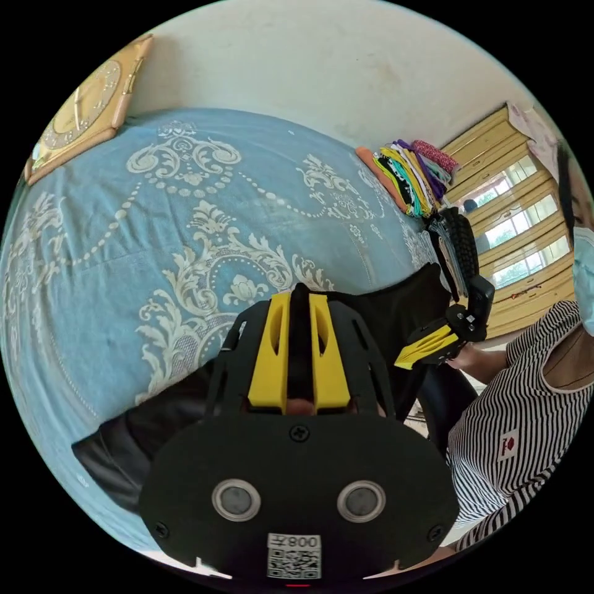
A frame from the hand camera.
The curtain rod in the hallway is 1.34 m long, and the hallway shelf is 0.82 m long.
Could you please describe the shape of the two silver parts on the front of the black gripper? Round, like discs
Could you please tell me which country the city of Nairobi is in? Nairobi is in Kenya.
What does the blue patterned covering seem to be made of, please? It seems to be made of fabric.
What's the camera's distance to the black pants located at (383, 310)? I'd estimate 34.1 centimeters.
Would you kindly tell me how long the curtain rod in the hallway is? The curtain rod in the hallway is 1.34 m long.
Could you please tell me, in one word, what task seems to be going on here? Folding
